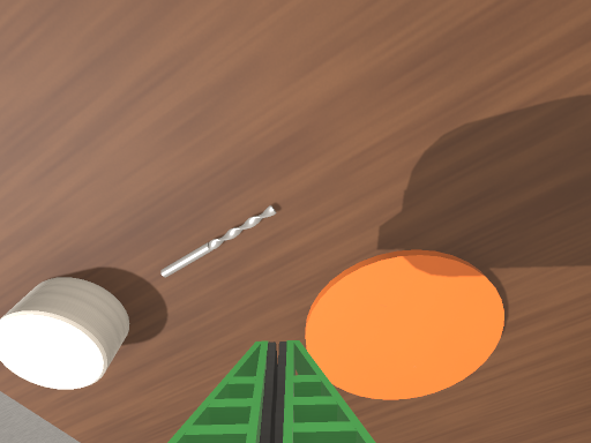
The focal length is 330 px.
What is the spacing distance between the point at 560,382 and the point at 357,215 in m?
0.149

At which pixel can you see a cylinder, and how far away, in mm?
[62, 333], 128 mm

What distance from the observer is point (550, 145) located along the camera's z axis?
117 mm

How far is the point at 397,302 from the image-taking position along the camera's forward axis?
0.474 ft

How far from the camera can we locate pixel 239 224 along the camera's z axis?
0.432 ft

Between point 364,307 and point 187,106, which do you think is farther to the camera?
point 364,307

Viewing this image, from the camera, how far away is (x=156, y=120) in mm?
113

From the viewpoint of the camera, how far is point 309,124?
114 mm

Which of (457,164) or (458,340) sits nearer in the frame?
(457,164)

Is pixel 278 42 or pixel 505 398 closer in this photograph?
pixel 278 42

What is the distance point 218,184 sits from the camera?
0.124 m

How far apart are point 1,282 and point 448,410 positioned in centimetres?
22.9

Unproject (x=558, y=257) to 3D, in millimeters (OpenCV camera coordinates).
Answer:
(109, 15, 138)

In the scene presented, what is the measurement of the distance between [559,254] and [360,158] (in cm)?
9.4

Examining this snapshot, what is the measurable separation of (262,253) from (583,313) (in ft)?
0.486

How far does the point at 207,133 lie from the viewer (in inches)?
4.54

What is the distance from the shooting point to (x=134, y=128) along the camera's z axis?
115 millimetres

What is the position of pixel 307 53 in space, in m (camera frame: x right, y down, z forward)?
(0.004, -0.052, 0.104)

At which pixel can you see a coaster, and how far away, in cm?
(404, 324), 15.0 cm
